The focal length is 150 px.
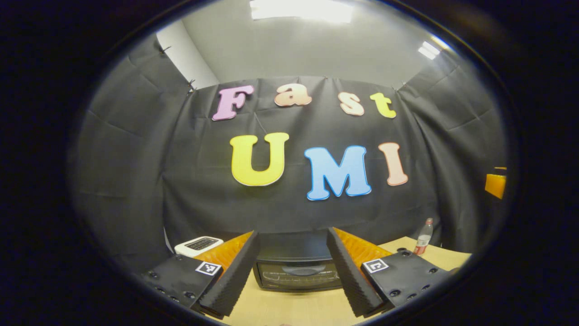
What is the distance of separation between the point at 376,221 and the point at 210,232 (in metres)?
0.945

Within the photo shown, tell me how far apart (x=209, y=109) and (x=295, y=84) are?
28.69 inches

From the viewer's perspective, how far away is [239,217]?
27.05 inches

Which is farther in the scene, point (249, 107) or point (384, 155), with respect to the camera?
point (249, 107)

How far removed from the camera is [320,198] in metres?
0.723

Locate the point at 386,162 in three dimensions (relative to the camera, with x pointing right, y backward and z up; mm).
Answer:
(624, -782, 30)

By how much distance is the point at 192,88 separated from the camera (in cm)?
100.8

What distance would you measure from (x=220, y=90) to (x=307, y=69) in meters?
1.570

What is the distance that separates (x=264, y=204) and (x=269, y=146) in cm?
36.8

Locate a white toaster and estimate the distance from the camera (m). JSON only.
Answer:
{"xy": [199, 244], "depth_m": 0.422}

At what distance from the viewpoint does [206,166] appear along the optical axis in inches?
29.99

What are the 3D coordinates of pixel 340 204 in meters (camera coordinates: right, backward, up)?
(0.271, -0.707, -0.231)

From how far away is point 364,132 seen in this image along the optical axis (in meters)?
0.850

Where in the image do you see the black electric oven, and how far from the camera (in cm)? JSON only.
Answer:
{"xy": [296, 274], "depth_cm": 30.2}

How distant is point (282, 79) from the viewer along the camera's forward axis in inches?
41.39

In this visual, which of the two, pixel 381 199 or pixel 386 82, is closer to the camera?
pixel 381 199

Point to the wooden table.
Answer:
(294, 310)

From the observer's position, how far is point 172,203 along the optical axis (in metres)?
0.647

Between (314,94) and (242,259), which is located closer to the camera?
(242,259)

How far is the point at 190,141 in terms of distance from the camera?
81.2 centimetres
